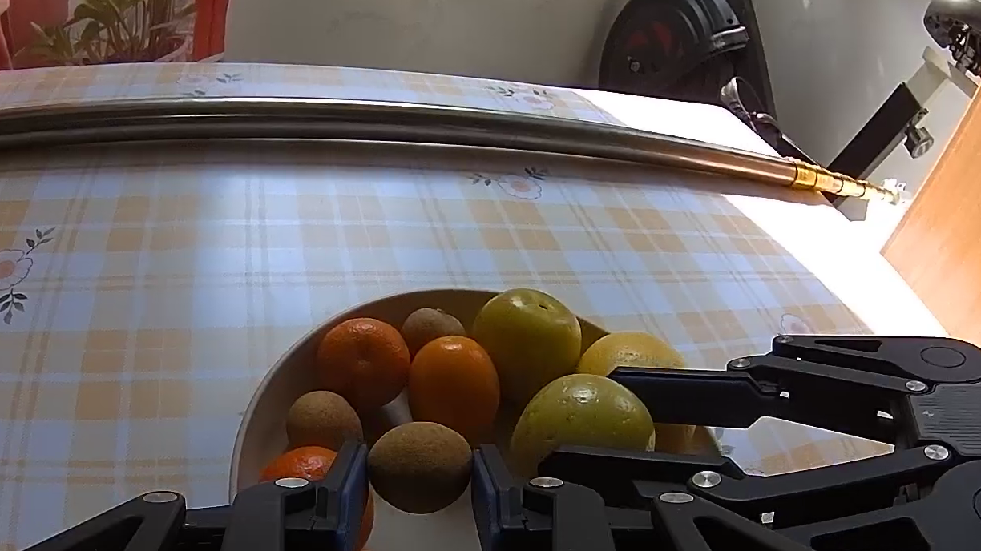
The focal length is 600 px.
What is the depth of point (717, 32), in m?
1.051
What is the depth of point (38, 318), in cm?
24.1
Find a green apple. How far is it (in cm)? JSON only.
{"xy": [531, 338], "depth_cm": 23.4}
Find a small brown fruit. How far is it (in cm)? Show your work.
Location: (420, 464)
Endpoints: (419, 422), (419, 512)
Apparent size = 512 - 422 = 90 px
Real size ≈ 2.3 cm
Depth = focal length · real size / apparent size = 600 · 2.3 / 90 = 15.3 cm
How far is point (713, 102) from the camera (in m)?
1.100
